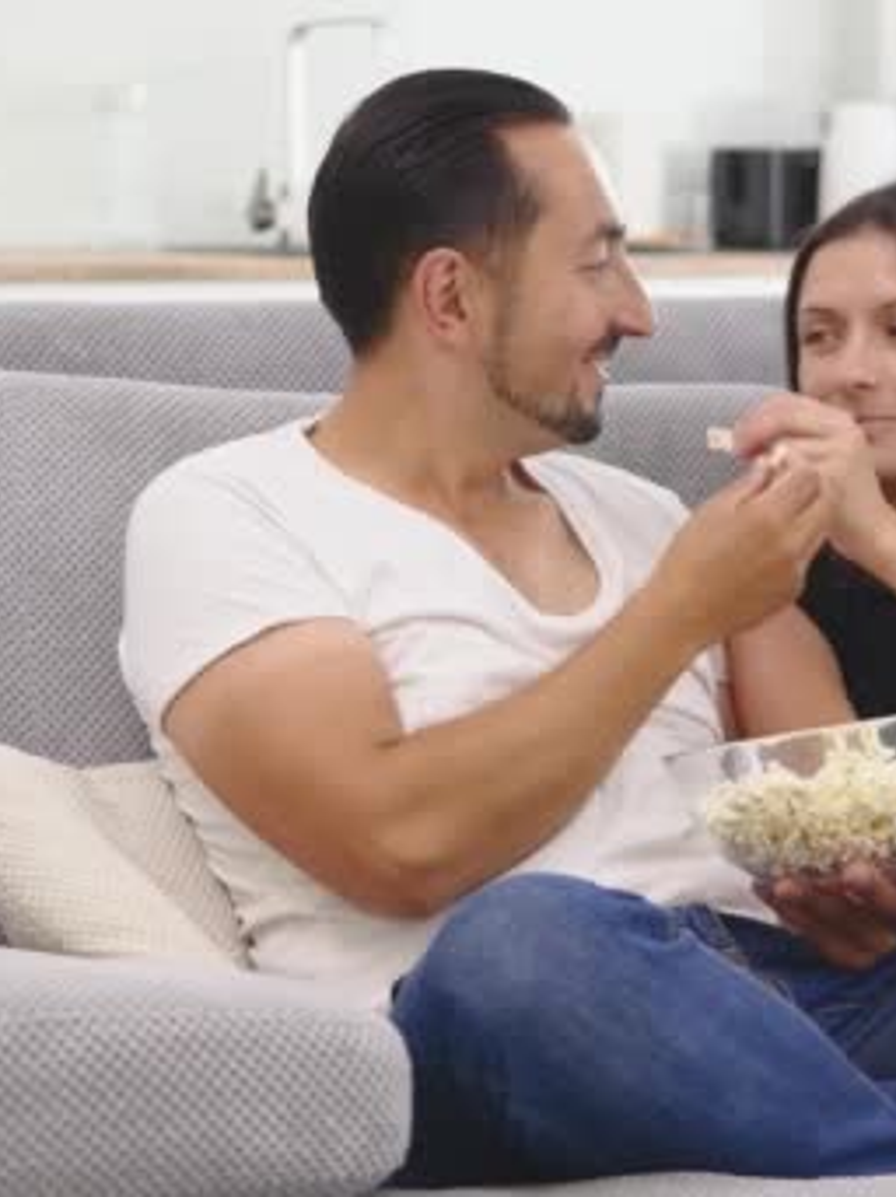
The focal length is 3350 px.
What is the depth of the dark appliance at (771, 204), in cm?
591.0
